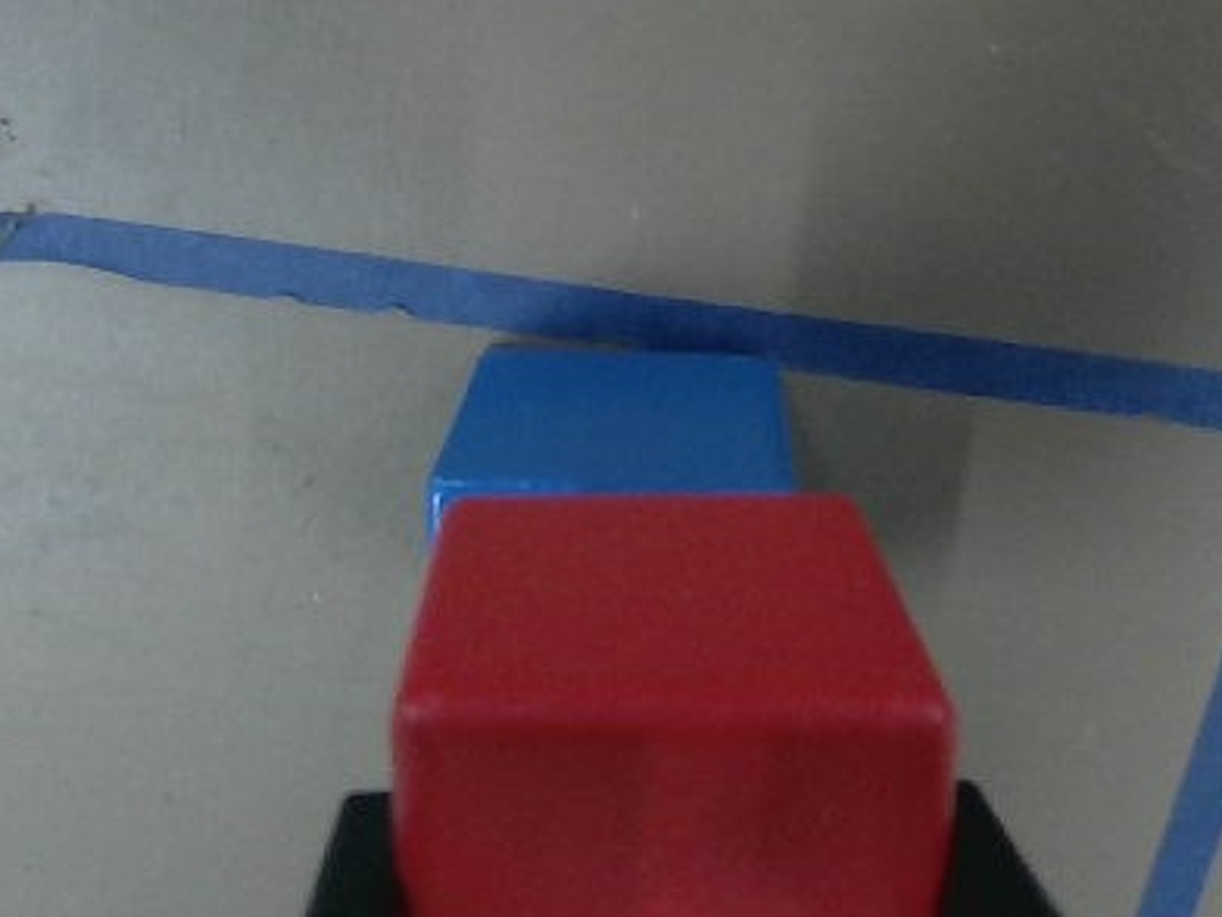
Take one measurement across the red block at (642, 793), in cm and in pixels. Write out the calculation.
Real span ≈ 5.0 cm
Edges: (397, 793), (952, 793)
Span in pixels = 952 - 397 = 555 px
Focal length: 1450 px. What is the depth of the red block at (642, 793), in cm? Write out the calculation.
Depth = focal length × real span / span in pixels = 1450 × 5.0 / 555 = 13.1 cm
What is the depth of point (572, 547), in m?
0.155
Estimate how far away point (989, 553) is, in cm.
24.2
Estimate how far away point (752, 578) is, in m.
0.149
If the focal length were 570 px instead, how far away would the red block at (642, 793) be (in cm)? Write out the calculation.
Depth = focal length × real span / span in pixels = 570 × 5.0 / 555 = 5.1 cm
